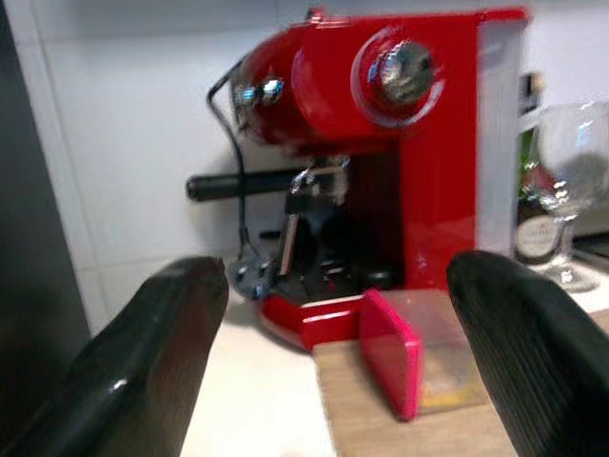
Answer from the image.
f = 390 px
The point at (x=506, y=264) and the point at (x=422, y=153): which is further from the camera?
point at (x=422, y=153)
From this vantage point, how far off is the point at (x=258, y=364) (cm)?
35
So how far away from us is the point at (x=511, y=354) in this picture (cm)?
7
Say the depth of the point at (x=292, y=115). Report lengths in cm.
31
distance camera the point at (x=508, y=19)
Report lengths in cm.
32
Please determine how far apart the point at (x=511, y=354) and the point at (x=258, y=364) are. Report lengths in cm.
30
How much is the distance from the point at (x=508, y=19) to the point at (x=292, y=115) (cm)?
20
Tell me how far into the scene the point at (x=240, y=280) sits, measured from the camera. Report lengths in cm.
37
